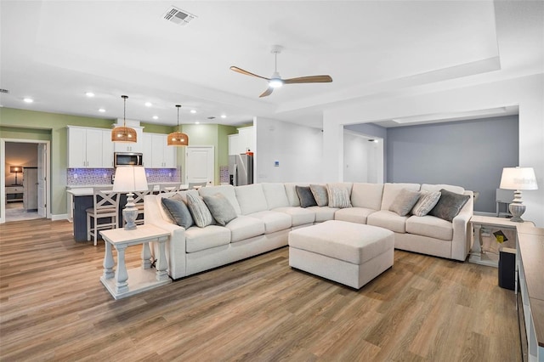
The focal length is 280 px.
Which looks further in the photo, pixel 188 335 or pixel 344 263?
pixel 344 263

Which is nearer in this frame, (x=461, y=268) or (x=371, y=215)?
(x=461, y=268)

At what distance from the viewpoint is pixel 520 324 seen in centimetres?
207

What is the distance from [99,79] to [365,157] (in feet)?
25.2

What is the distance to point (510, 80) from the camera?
4.10 m

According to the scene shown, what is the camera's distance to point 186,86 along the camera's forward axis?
16.4 ft

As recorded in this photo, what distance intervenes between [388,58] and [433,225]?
7.84 ft

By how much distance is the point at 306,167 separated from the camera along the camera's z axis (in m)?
8.31

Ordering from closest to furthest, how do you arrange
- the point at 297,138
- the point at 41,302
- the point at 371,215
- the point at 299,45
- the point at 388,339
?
1. the point at 388,339
2. the point at 41,302
3. the point at 299,45
4. the point at 371,215
5. the point at 297,138

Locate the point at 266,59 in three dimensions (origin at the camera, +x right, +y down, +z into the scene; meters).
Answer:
(-0.08, -1.69, 3.88)

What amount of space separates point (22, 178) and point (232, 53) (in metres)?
10.5

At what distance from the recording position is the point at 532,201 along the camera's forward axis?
3.94 m

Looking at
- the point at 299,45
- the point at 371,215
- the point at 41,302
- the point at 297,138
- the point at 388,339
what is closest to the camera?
the point at 388,339

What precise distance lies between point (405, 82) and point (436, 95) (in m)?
0.63

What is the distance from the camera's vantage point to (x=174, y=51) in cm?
360

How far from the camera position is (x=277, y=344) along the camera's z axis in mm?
2012

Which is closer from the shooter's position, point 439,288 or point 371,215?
point 439,288

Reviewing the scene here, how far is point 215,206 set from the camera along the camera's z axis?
3686 mm

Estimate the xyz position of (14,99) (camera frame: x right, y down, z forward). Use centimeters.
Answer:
(-508, -160, 547)

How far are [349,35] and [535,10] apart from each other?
62.3 inches

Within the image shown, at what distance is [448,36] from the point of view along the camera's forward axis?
3.19 m

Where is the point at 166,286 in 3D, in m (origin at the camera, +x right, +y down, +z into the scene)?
(-1.13, 1.13, 2.96)

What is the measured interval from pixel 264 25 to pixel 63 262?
3.94 metres
